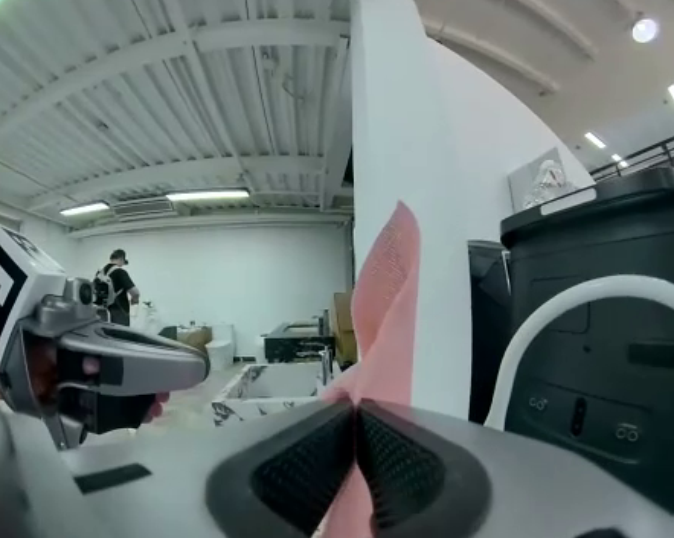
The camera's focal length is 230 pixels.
Measure the spot at <243, 326> to the spot at <468, 150>, straight line. Measure in centimeters.
Answer:
402.8 cm.
Let me know the depth of the spot at <317, 425>. Measure in centimeters.
Answer:
7.5 cm.
How far is it from the spot at <317, 425> over to the spot at <496, 294> (centimeters)?
Answer:
98.3 cm.
